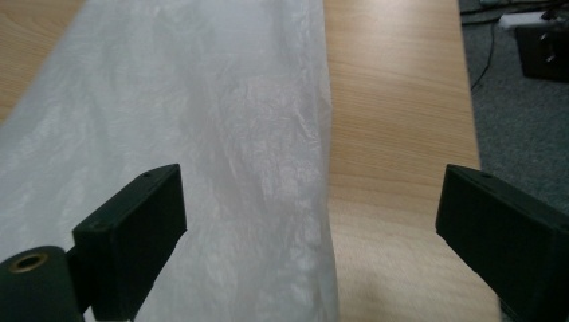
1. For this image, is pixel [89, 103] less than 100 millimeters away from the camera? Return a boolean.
False
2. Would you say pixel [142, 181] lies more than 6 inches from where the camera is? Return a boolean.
False
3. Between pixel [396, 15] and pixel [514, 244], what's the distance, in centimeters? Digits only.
23.6
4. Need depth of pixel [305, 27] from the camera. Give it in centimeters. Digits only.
24.0
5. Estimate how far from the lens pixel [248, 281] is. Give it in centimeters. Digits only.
13.9
